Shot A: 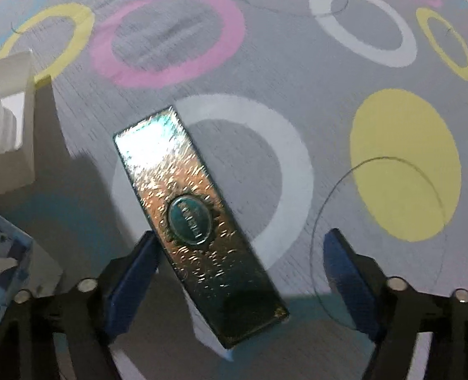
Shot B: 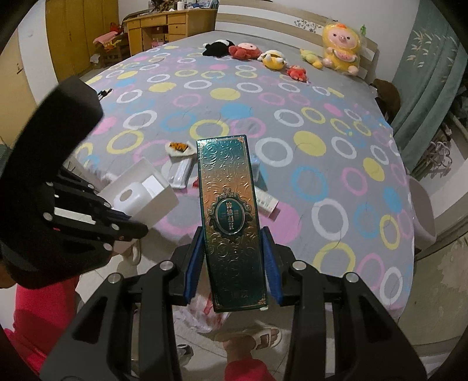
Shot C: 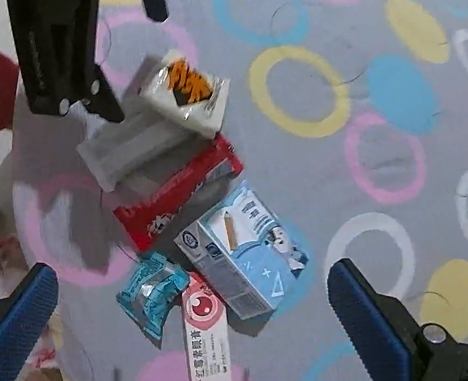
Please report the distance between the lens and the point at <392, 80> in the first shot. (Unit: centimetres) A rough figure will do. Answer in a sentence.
Judging by eye, the point at <392, 80> in the first shot is 15 centimetres from the camera.
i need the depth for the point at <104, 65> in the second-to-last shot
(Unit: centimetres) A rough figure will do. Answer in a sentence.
The point at <104, 65> in the second-to-last shot appears at a camera distance of 190 centimetres.
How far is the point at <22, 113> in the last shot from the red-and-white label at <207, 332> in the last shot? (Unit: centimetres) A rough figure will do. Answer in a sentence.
Taking depth into account, the point at <22, 113> in the last shot and the red-and-white label at <207, 332> in the last shot are 26 centimetres apart.
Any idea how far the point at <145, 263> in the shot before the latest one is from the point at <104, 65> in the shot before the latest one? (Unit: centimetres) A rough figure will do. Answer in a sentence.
Measured in 3D, the distance from the point at <145, 263> in the shot before the latest one to the point at <104, 65> in the shot before the latest one is 343 centimetres.
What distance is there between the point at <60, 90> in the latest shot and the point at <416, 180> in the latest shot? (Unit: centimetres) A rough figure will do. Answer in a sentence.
Between the point at <60, 90> in the latest shot and the point at <416, 180> in the latest shot, the distance is 35 centimetres.
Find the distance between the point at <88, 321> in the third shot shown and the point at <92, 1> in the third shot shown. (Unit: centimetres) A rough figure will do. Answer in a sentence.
From the point at <88, 321> in the third shot shown to the point at <92, 1> in the third shot shown it is 24 centimetres.
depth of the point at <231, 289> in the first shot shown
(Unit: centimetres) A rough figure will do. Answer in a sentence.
The distance from the camera to the point at <231, 289> in the first shot shown is 12 centimetres.
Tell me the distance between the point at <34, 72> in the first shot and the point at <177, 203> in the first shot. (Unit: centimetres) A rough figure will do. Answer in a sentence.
The segment joining the point at <34, 72> in the first shot and the point at <177, 203> in the first shot has a length of 15 centimetres.
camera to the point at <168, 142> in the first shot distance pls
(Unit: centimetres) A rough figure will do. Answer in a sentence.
The depth of the point at <168, 142> in the first shot is 13 centimetres.
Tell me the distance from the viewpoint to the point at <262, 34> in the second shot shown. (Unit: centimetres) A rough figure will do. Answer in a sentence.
Relative to the camera, the point at <262, 34> in the second shot shown sits at a depth of 140 centimetres.
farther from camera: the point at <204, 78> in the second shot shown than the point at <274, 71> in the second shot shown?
no
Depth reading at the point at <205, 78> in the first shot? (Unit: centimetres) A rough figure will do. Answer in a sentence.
Seen from the camera, the point at <205, 78> in the first shot lies at a depth of 14 centimetres.
